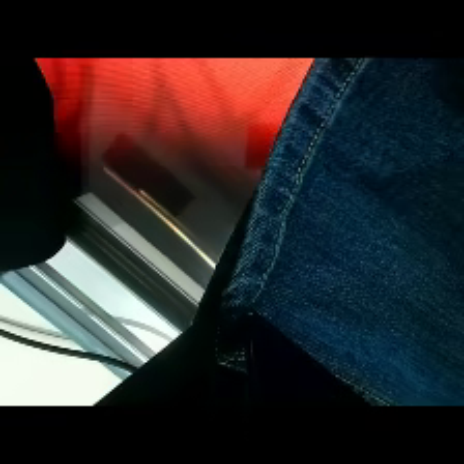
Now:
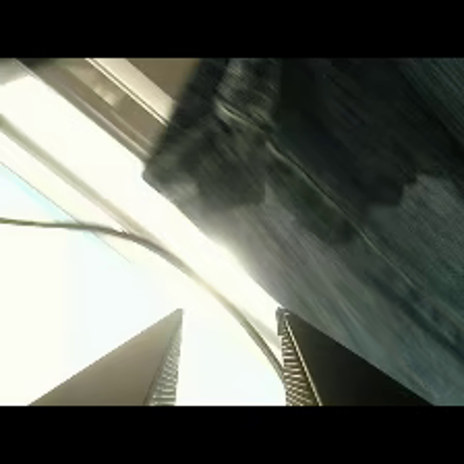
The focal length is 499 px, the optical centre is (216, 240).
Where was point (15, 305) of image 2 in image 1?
[55, 383]
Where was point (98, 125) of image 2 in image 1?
[111, 272]
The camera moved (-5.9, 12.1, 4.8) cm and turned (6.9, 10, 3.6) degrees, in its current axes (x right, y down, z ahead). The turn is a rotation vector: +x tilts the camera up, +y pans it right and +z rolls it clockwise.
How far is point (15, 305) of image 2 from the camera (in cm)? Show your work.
Same point in image 1: (55, 383)
Lens distortion: small
With the camera's turn undone = (55, 383) rotated by (-6.9, -10, -3.6) degrees = (-46, 479)
Parallax in y = 479 - 305 = 174 px
Pixels from centre = 479 - 240 = 239 px
Depth = (focal length * move down - pixels from centre * move ahead) / parallax = (499 * 12.1 - 239 * 4.8) / 174 = (6037.9 - 1147.2) / 174 = 4890.7 / 174 = 28.1 cm
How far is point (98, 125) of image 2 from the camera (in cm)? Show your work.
Same point in image 1: (111, 272)
Lens distortion: small
With the camera's turn undone = (111, 272) rotated by (-6.9, -10, -3.6) degrees = (17, 347)
Parallax in y = 347 - 125 = 222 px
Pixels from centre = 347 - 240 = 107 px
Depth = (focal length * move down - pixels from centre * move ahead) / parallax = (499 * 12.1 - 107 * 4.8) / 222 = (6037.9 - 513.6) / 222 = 5524.3 / 222 = 24.9 cm
